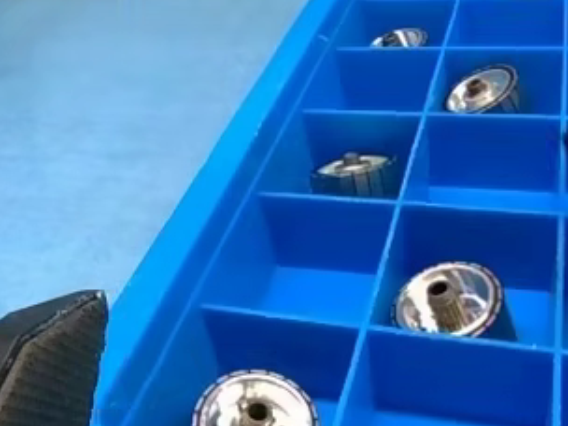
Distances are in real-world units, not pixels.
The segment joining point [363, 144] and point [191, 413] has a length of 13.2 cm.
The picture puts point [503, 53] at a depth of 31.4 cm.
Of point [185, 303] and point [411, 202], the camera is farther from point [411, 202].
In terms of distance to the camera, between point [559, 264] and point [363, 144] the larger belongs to point [363, 144].
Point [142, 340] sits 18.9 cm from the camera.
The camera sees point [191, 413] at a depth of 21.1 cm.
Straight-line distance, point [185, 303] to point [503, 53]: 18.6 cm.
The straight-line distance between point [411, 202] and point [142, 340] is 10.3 cm.
